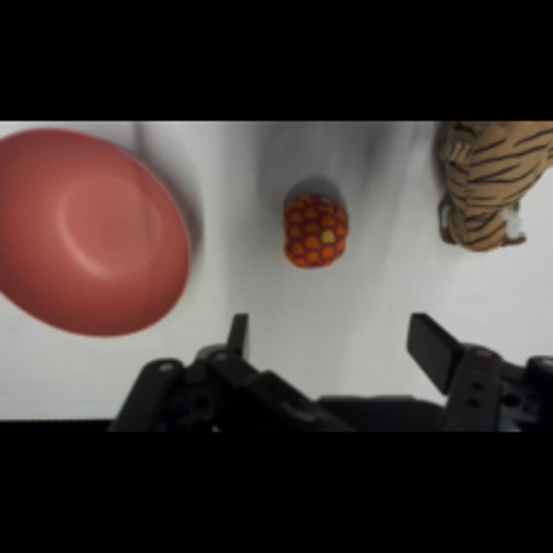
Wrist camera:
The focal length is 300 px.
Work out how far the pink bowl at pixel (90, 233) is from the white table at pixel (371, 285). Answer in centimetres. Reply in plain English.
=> Straight-line distance, the pink bowl to the white table: 29.1 centimeters.
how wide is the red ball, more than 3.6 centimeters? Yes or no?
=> yes
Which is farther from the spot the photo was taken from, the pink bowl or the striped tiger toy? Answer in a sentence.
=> Seen from the camera, of the pink bowl and the striped tiger toy the further one is the pink bowl.
